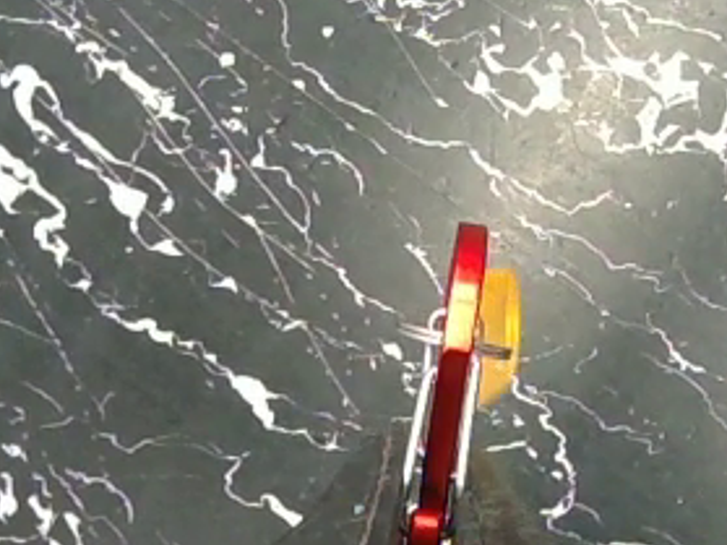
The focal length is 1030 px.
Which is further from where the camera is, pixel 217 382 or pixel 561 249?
pixel 217 382

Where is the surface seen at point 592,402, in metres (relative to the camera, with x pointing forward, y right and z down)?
(0.441, 0.101, 0.057)

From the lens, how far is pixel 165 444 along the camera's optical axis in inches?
19.06

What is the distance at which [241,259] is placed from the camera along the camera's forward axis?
0.476m

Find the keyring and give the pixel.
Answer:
[454,389]

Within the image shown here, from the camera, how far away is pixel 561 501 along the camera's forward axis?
1.456ft

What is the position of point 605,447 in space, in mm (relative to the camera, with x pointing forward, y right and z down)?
(440, 107, 77)

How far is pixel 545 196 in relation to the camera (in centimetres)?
44.6

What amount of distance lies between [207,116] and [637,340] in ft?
0.720

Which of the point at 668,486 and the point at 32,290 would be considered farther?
the point at 32,290

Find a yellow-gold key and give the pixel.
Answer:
(498, 332)

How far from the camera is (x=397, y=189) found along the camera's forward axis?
46.0 centimetres

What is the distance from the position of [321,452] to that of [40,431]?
0.139 meters

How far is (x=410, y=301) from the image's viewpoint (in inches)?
18.06

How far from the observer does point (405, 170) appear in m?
0.459

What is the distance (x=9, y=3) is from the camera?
0.501m

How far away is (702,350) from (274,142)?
212 millimetres

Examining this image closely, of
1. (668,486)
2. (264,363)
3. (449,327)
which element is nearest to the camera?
(449,327)

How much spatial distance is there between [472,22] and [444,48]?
1.7 centimetres
